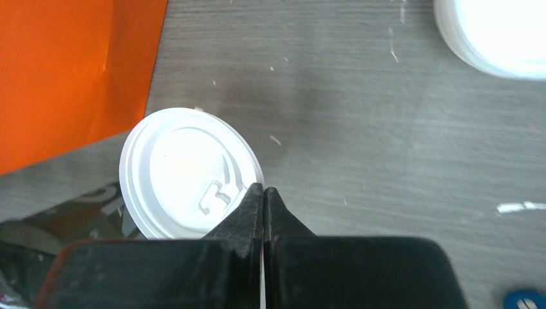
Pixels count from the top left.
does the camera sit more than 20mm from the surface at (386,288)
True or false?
true
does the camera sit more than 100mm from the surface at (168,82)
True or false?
true
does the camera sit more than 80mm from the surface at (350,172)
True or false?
true
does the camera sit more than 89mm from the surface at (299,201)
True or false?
true
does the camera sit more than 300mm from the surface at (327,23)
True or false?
false
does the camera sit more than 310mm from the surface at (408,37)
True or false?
false
